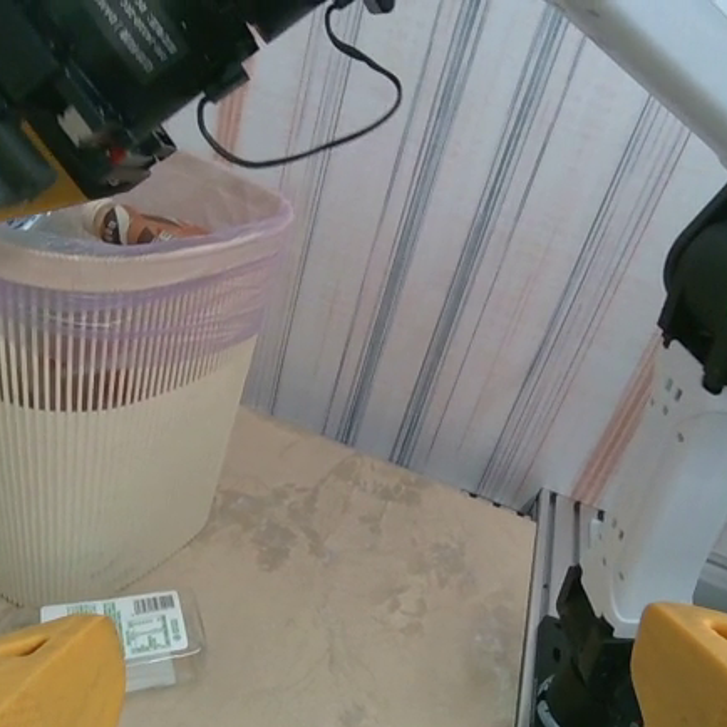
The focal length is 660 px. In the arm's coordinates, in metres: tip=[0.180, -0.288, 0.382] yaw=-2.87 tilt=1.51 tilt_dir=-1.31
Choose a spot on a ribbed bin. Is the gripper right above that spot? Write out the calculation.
Ribbed bin: at (66, 386)
Spot straight below the gripper: below the image
Gap right in the image ≈ -0.146 m
Gap up in the image ≈ 0.261 m
Image right, in the arm's axes = (cos(yaw), sin(yaw)) = (cos(-2.87), sin(-2.87)) = (-0.963, -0.268)
Image up, in the arm's axes = (-sin(yaw), cos(yaw)) = (0.268, -0.963)
Move = gap right · image right + gap up · image up = -0.146 · (-0.963, -0.268) + 0.261 · (0.268, -0.963) = (0.211, -0.212) m
New position = tip + move = (0.180, -0.288) + (0.211, -0.212) = (0.391, -0.500) m
Length of the move = √(0.211² + (-0.212)²) = 0.299 m
Lined up (within 0.02 m)? 0.299 ≥ 0.02, so no
